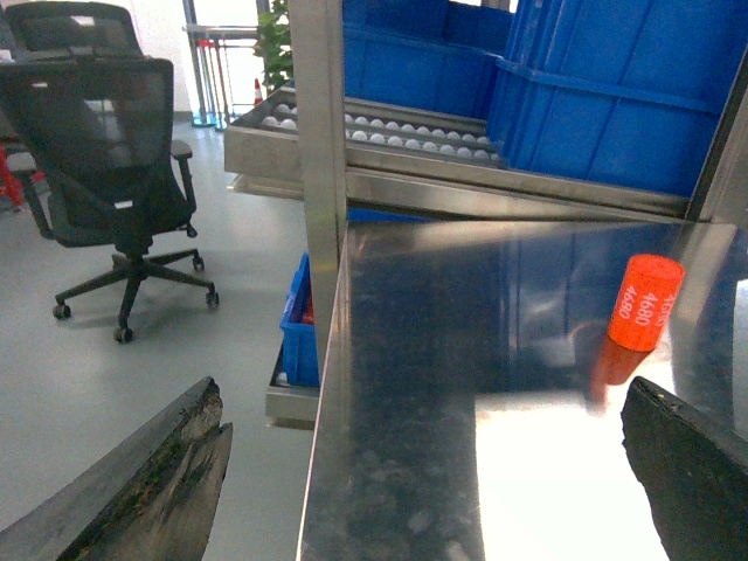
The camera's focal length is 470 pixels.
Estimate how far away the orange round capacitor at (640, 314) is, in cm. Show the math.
Real size ≈ 9.3 cm
Opposite edges: (629, 349), (660, 257)
Apparent size = √((660 - 629)² + (349 - 257)²) = 97 px
Depth = focal length · real size / apparent size = 470 · 9.3 / 97 = 45.1 cm
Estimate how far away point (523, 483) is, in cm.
32.2
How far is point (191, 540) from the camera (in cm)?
8.6
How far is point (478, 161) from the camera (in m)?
0.93
